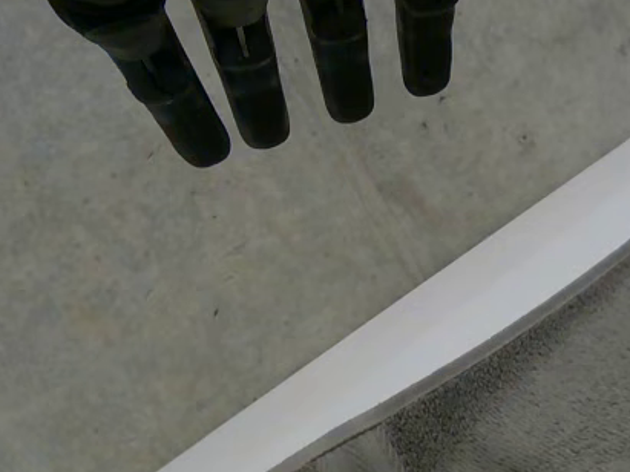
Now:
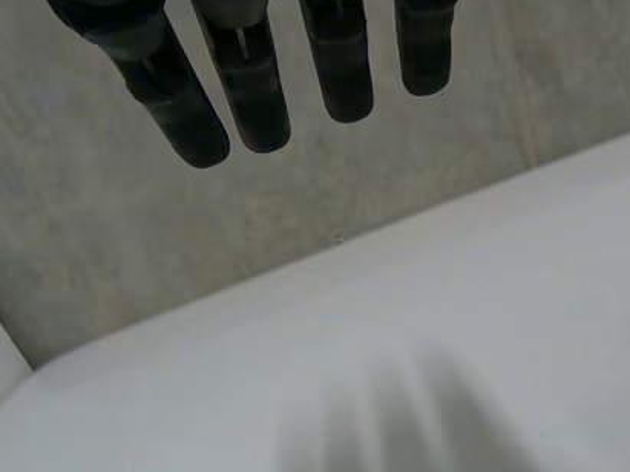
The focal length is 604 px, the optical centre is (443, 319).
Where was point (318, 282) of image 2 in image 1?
[248, 444]
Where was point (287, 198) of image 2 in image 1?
[193, 370]
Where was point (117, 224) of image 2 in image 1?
[14, 444]
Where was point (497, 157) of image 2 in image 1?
[385, 281]
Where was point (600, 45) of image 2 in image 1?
[448, 166]
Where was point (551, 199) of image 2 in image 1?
[448, 308]
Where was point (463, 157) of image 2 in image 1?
[355, 289]
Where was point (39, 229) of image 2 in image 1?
out of view
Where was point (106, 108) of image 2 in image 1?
out of view
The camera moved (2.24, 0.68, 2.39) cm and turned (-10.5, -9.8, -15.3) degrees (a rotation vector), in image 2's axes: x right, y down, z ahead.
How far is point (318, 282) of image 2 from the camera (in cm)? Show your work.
In image 1: (248, 444)
Lens distortion: small
Corrected for the turn = (248, 444) rotated by (10.5, 9.8, 15.3) degrees = (348, 291)
Disparity in x = 348 - 318 = 30 px
Pixels from centre = 348 - 443 = -95 px
Depth = (focal length * move right - pixels from centre * move ahead) / disparity = (604 * 2.24 - (-95) * 2.39) / 30 = (1352.96 - (-227.05)) / 30 = 1580.01 / 30 = 52.7 cm
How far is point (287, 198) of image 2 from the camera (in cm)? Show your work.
In image 1: (193, 370)
Lens distortion: small
Corrected for the turn = (193, 370) rotated by (10.5, 9.8, 15.3) degrees = (314, 209)
Disparity in x = 314 - 287 = 27 px
Pixels from centre = 314 - 443 = -129 px
Depth = (focal length * move right - pixels from centre * move ahead) / disparity = (604 * 2.24 - (-129) * 2.39) / 27 = (1352.96 - (-308.31)) / 27 = 1661.27 / 27 = 61.5 cm
